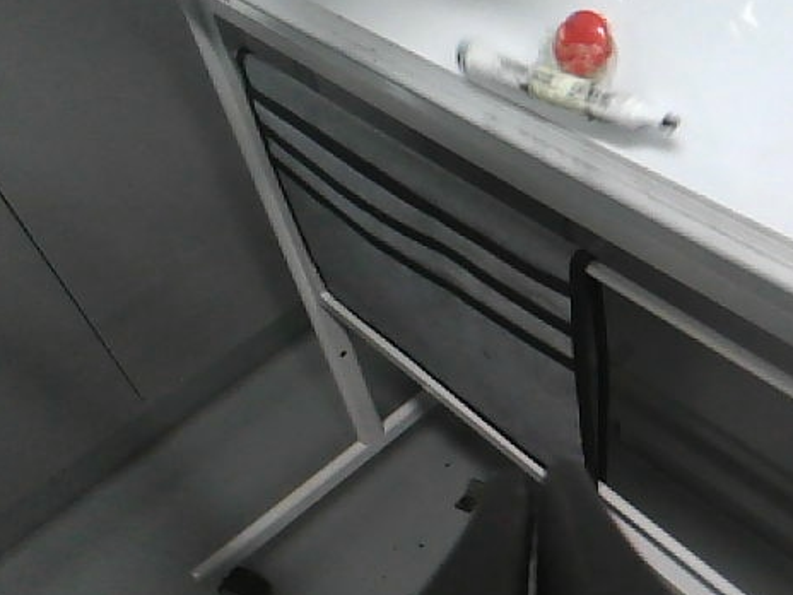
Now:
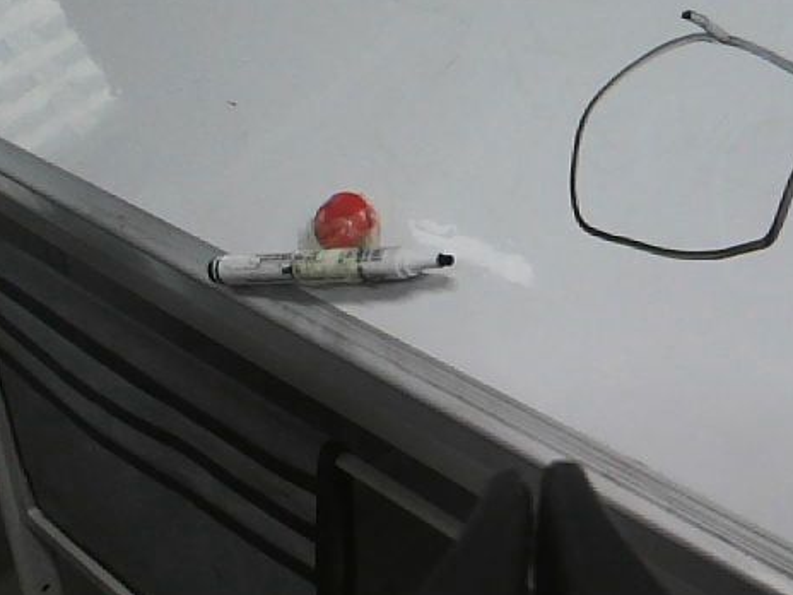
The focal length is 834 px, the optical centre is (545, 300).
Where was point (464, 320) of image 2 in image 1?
[715, 148]
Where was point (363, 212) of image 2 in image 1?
[601, 38]
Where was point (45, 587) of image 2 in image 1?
[342, 353]
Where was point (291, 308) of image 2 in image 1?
[539, 137]
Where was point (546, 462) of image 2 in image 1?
out of view
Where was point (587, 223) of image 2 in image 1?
out of view
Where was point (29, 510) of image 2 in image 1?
[322, 293]
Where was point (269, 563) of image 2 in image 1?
[531, 351]
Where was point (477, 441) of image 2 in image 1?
[733, 270]
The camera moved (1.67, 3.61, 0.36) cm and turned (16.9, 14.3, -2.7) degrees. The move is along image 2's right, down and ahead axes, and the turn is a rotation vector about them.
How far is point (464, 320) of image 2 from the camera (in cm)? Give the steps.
Match in image 1: (715, 148)
Lens distortion: small
With the camera's turn undone = (715, 148) rotated by (-16.9, -14.3, 2.7) degrees = (504, 401)
Disparity in y = 401 - 320 = 81 px
Pixels from centre = 401 - 300 = 101 px
Depth = (focal length * move down - pixels from centre * move ahead) / disparity = (834 * 3.61 - 101 * 0.36) / 81 = (3010.74 - 36.36) / 81 = 2974.38 / 81 = 36.7 cm
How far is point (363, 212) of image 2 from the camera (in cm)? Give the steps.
Match in image 1: (601, 38)
Lens distortion: small
With the camera's turn undone = (601, 38) rotated by (-16.9, -14.3, 2.7) degrees = (398, 289)
Disparity in y = 289 - 212 = 77 px
Pixels from centre = 289 - 300 = -11 px
Depth = (focal length * move down - pixels from centre * move ahead) / disparity = (834 * 3.61 - (-11) * 0.36) / 77 = (3010.74 - (-3.96)) / 77 = 3014.7 / 77 = 39.2 cm
